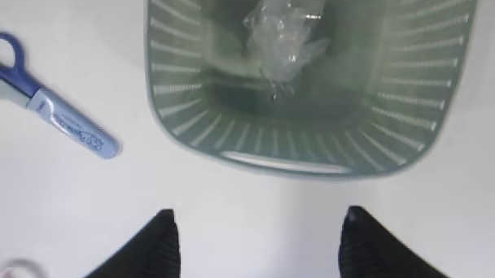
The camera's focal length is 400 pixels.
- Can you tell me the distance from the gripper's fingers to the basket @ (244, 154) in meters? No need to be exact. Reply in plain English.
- Estimated at 0.10 metres.
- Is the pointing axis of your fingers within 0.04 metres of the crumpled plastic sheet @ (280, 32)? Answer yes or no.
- yes
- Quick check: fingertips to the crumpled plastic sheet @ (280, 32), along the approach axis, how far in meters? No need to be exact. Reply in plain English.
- About 0.18 metres, forward only.
